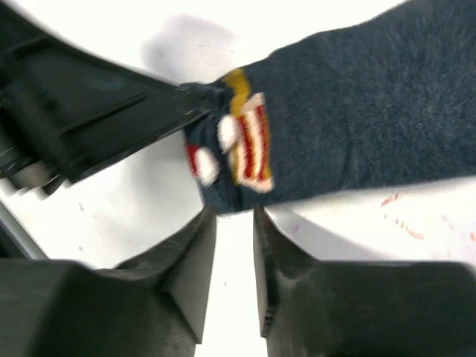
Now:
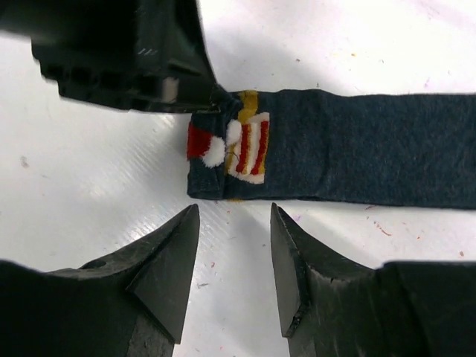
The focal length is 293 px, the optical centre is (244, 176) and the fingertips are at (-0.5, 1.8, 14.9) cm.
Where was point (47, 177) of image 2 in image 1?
[97, 217]
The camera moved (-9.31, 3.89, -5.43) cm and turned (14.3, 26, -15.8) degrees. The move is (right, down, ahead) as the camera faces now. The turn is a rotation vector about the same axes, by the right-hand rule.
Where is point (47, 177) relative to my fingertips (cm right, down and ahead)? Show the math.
Match in image 1: (97, 217)
Lens distortion: small
Without the rotation = (97, 217) rotated by (-14.3, -26, 15.8) degrees = (-185, 244)
Parallax in x = -185 − 47 = -232 px
Pixels from centre = -185 − 244 = -429 px
Depth = (focal length × move right − pixels from centre × move ahead) / parallax = (293 × (-9.31) − (-429) × (-5.43)) / (-232) = (-2727.83 − 2329.47) / (-232) = -5057.3 / (-232) = 21.8 cm
Right of the camera ≈ -14.8 cm
Down from the camera ≈ 0.0 cm
Offset = (right, down, depth) − fingertips = (-14.8, 0.0, 21.8) − (-0.5, 1.8, 14.9) = (-14.3, -1.8, 6.9) cm
Would closing now pinch that exact spot? no
